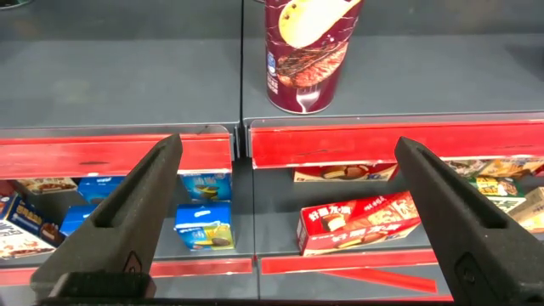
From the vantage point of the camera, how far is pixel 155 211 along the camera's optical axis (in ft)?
0.31

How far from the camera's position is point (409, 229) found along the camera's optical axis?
0.60m

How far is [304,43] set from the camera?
21.6 cm

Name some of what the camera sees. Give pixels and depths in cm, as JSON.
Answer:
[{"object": "maroon chip can", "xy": [307, 51], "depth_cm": 22.2}]

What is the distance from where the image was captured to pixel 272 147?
27.7cm

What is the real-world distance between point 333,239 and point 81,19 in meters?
0.55

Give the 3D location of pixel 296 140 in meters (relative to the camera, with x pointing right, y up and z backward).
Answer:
(0.026, 0.012, -0.277)

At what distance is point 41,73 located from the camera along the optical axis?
299 mm

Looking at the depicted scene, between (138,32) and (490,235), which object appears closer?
(490,235)

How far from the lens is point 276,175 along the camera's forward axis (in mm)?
729

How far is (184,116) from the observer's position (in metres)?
0.27

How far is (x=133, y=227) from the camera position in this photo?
0.08m

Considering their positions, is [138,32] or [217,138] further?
[138,32]

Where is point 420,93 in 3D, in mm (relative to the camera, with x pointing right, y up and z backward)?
(158, 63, -291)

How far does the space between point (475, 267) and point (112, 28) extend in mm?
423

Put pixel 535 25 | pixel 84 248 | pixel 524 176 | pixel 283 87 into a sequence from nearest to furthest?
pixel 84 248 < pixel 283 87 < pixel 535 25 < pixel 524 176

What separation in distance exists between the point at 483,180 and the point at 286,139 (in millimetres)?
509

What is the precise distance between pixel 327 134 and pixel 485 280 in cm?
21.4
